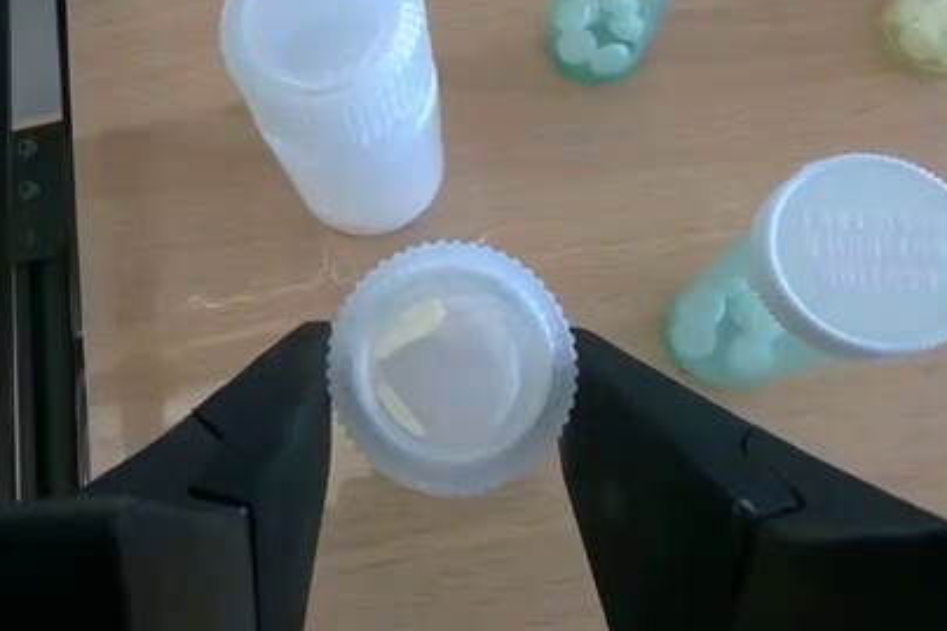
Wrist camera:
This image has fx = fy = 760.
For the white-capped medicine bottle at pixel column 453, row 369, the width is 30 mm.
